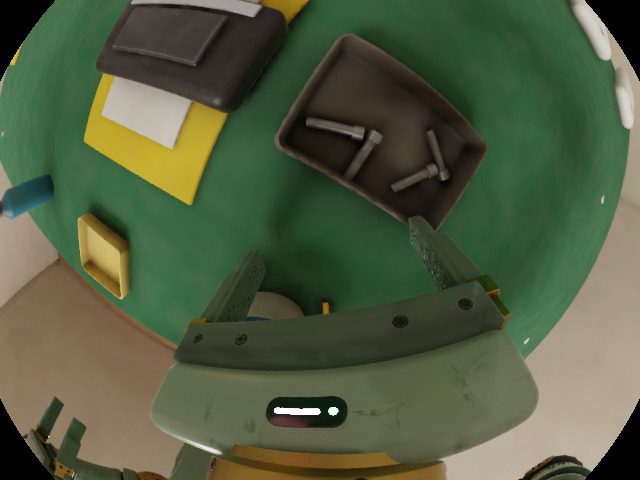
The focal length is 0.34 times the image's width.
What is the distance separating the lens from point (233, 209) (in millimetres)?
163

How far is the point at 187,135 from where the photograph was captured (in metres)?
0.131

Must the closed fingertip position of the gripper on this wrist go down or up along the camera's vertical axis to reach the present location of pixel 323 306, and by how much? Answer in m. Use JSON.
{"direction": "down", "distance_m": 0.059}

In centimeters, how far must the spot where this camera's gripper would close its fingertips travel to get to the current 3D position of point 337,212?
3.0

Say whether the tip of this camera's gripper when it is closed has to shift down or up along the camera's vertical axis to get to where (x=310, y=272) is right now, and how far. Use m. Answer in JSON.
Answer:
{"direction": "down", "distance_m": 0.024}

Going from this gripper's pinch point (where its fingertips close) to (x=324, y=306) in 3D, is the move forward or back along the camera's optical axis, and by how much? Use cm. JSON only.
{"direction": "forward", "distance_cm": 4.5}

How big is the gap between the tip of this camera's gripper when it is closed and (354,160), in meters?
0.062

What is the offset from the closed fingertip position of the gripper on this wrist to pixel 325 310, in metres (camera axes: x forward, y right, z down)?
(0.046, -0.004, 0.063)

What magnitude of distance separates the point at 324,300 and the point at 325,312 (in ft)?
0.041

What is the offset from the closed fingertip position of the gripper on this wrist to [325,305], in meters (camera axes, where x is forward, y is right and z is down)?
(0.044, -0.004, 0.057)

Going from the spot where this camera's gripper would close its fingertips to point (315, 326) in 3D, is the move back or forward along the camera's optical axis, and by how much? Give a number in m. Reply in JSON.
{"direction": "back", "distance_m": 0.091}

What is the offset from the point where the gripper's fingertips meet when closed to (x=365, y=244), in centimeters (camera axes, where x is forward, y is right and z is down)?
(2.7, 2.9, 0.0)

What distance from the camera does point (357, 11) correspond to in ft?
0.322

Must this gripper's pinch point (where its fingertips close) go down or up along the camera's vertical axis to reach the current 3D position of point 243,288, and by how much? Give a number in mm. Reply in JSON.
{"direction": "down", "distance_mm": 26}

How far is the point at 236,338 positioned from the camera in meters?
0.063

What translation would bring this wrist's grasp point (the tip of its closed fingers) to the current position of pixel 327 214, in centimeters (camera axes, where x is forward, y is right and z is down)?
(1.5, -0.3, -2.4)

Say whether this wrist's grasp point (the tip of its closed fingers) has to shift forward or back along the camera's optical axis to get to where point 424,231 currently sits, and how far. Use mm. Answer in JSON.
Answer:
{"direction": "back", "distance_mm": 35}

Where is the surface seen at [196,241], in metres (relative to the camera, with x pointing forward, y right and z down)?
(0.173, -0.112, 0.001)
